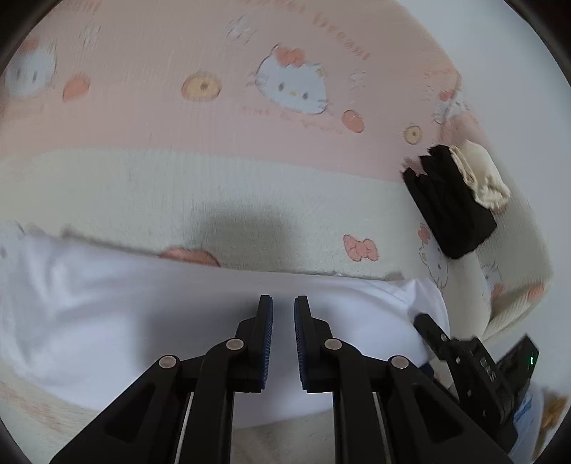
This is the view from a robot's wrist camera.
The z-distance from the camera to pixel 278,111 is 349 millimeters.
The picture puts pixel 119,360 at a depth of 96 millimeters.
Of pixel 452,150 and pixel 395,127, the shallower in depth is pixel 452,150.
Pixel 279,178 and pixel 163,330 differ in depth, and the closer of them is pixel 163,330.
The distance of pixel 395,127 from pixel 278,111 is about 352 millimeters.
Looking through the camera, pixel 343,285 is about 188 millimeters away.
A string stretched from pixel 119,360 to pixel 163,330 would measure 42 millimeters.
